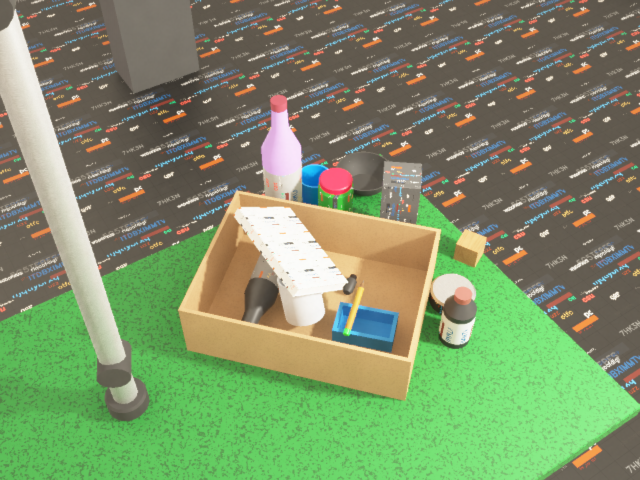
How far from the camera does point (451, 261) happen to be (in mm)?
1524

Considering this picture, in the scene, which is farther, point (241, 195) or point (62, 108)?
point (62, 108)

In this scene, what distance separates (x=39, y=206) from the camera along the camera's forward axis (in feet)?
9.574

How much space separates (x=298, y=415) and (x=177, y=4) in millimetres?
2377

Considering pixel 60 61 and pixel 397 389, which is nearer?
pixel 397 389

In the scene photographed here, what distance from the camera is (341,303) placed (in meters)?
1.409

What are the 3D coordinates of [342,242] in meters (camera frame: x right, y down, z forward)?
(0.044, 0.005, 1.508)

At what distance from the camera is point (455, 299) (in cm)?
131.2

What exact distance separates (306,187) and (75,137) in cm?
193.1

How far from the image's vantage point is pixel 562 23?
3.758 m

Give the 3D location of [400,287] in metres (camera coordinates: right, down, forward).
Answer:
(0.155, 0.092, 1.476)

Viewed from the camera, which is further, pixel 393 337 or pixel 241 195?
pixel 241 195

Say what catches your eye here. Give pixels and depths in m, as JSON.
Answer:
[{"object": "book", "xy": [290, 250], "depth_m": 1.336}, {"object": "bottle", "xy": [281, 156], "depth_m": 1.442}]

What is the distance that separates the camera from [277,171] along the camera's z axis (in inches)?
57.72

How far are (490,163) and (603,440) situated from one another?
1.223 metres

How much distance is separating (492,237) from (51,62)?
7.132ft

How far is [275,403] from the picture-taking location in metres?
1.311

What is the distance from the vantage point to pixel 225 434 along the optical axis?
1.272 metres
